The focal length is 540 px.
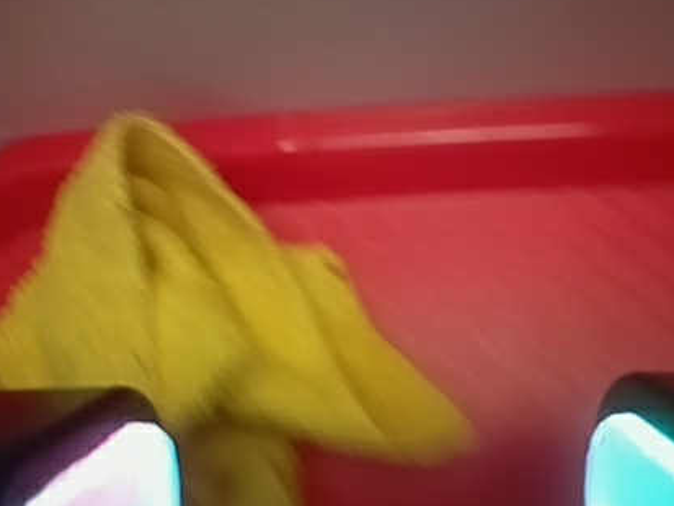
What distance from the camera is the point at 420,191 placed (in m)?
0.163

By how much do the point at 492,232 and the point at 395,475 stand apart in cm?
7.3

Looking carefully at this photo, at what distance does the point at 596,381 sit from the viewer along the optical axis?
0.142m

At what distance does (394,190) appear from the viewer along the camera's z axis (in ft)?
0.537

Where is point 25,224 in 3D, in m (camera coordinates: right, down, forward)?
(-0.103, -0.009, 0.177)

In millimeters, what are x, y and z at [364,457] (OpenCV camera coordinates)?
(7, 55, 146)

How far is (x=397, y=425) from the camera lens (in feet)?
0.473

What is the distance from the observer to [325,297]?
0.507 feet

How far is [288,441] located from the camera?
0.145 m

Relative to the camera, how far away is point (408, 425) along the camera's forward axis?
144mm

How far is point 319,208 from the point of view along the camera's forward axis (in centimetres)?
16.8

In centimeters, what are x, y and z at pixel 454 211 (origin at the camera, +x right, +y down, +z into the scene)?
(3.5, -1.2, 16.1)

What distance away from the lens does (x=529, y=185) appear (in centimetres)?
15.8
